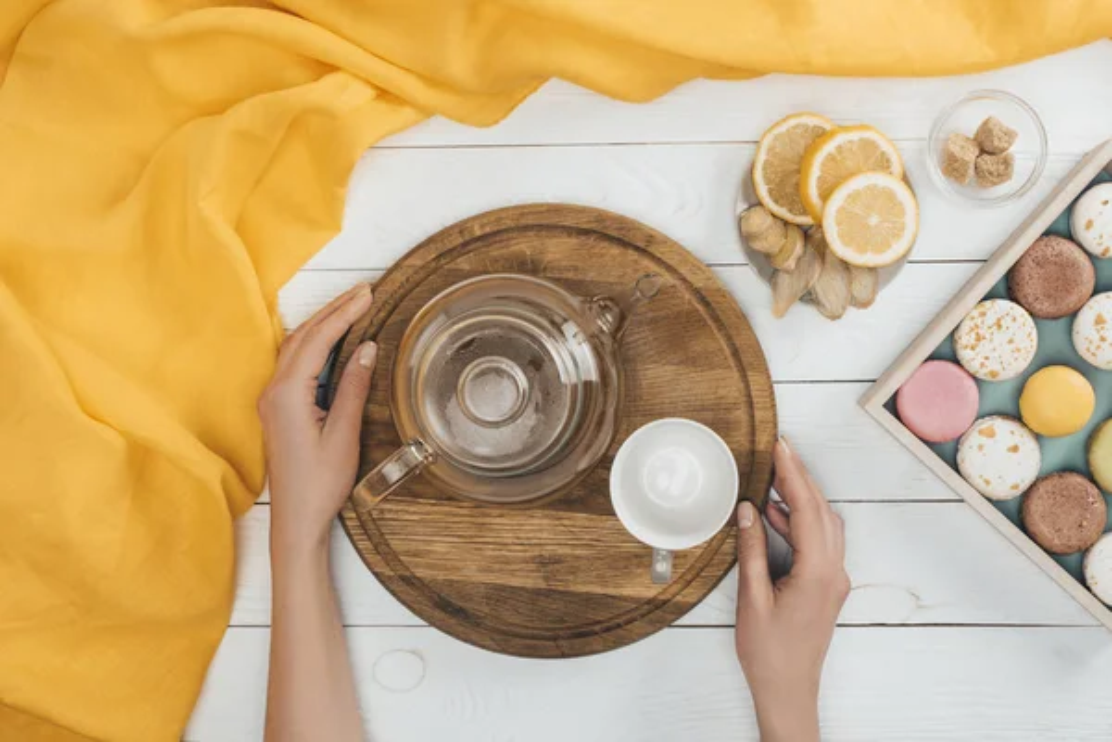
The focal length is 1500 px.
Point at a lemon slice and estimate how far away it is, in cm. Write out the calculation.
Pixel: (786, 164)
Endpoints: (777, 216), (797, 114)
Span in pixels = √((797 - 777)² + (216 - 114)²) = 104 px
Real span ≈ 6.4 cm
Distance from the camera = focal length · real span / span in pixels = 1500 · 6.4 / 104 = 92.3 cm
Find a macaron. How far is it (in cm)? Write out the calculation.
Pixel: (996, 340)
Endpoints: (964, 366), (1027, 314)
Span in pixels = √((1027 - 964)² + (366 - 314)²) = 82 px
Real span ≈ 4.9 cm
Distance from the camera = focal length · real span / span in pixels = 1500 · 4.9 / 82 = 89.6 cm
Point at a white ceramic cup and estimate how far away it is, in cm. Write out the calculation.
Pixel: (673, 488)
Endpoints: (657, 581), (684, 420)
Span in pixels = √((684 - 657)² + (581 - 420)²) = 163 px
Real span ≈ 9.7 cm
Distance from the camera = focal length · real span / span in pixels = 1500 · 9.7 / 163 = 89.3 cm
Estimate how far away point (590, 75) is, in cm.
91.4
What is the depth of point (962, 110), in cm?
94.2
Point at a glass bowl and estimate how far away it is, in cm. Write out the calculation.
Pixel: (968, 127)
Endpoints: (927, 149), (1046, 141)
Span in pixels = √((1046 - 927)² + (149 - 141)²) = 119 px
Real span ≈ 7.5 cm
Distance from the camera = focal length · real span / span in pixels = 1500 · 7.5 / 119 = 94.5 cm
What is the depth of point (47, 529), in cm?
91.5
